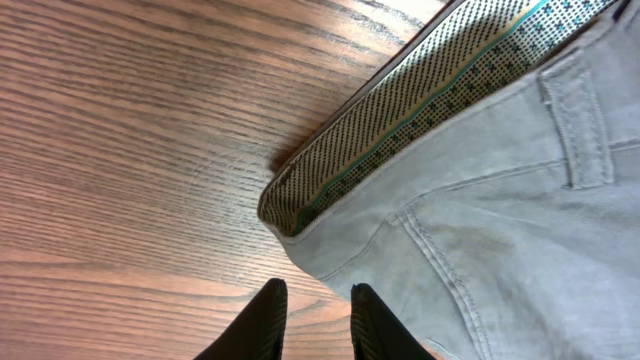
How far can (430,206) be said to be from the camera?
0.15 metres

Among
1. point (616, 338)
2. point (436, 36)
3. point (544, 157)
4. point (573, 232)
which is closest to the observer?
point (436, 36)

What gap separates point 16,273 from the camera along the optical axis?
177mm

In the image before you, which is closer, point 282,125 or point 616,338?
point 282,125

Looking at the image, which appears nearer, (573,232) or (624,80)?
(624,80)

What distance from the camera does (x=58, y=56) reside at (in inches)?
4.80

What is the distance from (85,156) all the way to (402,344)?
151 mm

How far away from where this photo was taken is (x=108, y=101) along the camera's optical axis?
13.1cm

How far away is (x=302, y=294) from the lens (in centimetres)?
19.1

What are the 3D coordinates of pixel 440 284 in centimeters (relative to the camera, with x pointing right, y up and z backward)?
(6.4, -5.6, -17.4)

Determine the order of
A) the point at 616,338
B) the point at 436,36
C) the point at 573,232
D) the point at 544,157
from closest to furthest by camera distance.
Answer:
the point at 436,36
the point at 544,157
the point at 573,232
the point at 616,338

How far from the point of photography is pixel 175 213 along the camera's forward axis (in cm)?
16.0

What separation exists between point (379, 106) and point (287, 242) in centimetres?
7.1

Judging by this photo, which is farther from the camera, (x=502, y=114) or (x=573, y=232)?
(x=573, y=232)

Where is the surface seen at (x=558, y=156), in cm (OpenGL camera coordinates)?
(10.5, 1.1, -14.2)

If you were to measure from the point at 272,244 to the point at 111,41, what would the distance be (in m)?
0.11

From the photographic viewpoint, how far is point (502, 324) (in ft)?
0.62

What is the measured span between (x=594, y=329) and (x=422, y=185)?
165mm

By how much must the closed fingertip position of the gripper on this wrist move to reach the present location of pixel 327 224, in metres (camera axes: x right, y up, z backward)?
(0.004, 0.014, -0.052)

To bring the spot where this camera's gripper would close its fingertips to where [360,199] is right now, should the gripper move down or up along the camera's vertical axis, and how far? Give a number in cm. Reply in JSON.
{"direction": "up", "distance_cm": 2.5}

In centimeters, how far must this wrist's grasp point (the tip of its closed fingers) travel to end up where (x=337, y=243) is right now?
6.0

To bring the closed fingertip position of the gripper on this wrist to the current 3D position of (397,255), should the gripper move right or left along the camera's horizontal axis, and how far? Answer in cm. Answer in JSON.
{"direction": "right", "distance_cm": 4.0}

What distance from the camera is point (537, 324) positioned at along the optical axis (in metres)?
0.20

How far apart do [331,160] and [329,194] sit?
0.02 metres

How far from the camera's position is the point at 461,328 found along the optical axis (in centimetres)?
18.8

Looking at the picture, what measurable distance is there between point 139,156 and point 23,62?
0.05 metres

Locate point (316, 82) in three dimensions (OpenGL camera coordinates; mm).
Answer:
(-2, 39, -130)
